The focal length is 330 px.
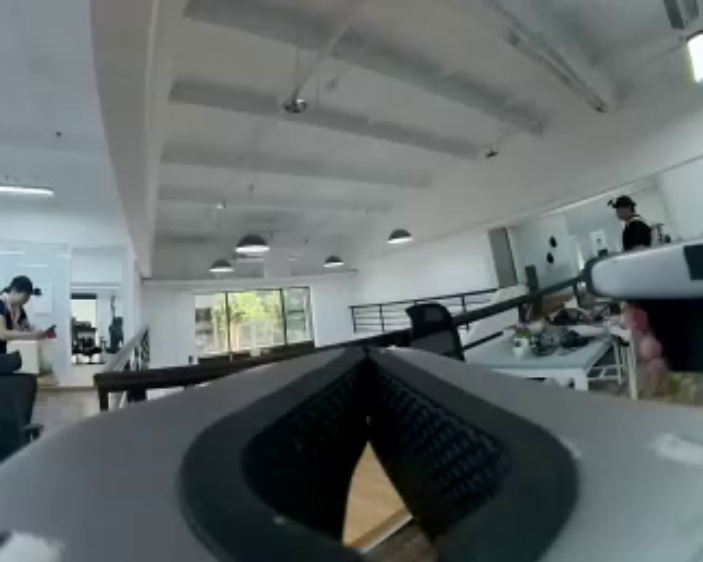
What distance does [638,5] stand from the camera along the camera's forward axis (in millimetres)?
1904

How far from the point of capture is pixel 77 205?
4.855 meters

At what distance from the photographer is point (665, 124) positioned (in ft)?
10.969

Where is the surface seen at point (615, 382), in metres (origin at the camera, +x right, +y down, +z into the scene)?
(2.631, 1.194, 2.828)

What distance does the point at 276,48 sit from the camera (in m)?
2.801

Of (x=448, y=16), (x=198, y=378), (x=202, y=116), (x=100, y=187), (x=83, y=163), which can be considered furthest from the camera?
(x=100, y=187)

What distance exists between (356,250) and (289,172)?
2830 mm

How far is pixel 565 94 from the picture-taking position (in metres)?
4.000

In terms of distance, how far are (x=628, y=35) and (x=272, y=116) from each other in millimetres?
4758

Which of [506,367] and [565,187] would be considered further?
[565,187]

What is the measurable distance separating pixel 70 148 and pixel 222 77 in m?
2.984

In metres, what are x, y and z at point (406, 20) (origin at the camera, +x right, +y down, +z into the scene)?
(0.524, -2.503, 2.473)

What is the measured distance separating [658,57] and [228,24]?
5542 millimetres

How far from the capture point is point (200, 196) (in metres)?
5.951

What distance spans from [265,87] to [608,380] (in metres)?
5.109

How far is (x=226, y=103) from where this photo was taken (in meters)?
3.493

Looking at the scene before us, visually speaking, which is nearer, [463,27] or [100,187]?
[463,27]

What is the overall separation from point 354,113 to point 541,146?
362.6cm

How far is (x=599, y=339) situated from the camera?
5.557ft

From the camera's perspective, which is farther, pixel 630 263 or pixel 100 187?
pixel 100 187

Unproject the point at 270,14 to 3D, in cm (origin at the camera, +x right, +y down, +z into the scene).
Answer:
(-79.3, -235.0, 226.5)

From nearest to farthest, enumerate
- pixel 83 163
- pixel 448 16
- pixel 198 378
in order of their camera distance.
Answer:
pixel 198 378 < pixel 448 16 < pixel 83 163

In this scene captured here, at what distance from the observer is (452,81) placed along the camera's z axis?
3.573 m
